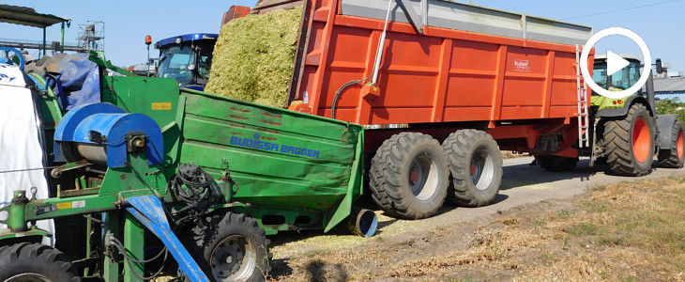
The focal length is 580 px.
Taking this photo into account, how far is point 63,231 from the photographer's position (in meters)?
4.34

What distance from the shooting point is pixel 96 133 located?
13.2 feet

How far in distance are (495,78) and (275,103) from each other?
382 cm

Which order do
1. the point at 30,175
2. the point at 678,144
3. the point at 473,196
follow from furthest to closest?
the point at 678,144 > the point at 473,196 > the point at 30,175

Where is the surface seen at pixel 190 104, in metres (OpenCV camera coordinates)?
(-1.28, -0.30, 4.87)

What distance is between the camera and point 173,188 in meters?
4.53

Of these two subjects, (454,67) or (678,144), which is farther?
(678,144)

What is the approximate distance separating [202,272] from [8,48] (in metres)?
2.49

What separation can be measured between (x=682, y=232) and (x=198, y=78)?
6.40m

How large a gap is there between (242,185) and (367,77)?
2407 millimetres

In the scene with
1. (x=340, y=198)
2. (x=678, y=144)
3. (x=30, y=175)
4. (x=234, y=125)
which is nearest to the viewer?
(x=30, y=175)

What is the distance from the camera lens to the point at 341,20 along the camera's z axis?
6.64 meters

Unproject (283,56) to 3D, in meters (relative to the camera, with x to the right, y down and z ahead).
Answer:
(-0.65, -0.93, 6.45)

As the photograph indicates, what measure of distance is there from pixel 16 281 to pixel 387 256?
10.3ft

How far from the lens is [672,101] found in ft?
72.3

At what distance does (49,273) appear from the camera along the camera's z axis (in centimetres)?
349

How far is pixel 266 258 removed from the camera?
464cm

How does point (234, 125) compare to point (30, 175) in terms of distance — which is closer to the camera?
point (30, 175)

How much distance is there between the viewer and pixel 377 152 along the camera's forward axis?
6.95 meters

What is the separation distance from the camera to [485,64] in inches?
335

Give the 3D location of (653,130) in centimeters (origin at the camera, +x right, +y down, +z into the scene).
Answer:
(629, -22, 1174)

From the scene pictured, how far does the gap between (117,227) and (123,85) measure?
1.19 metres

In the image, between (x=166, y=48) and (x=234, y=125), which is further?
(x=166, y=48)
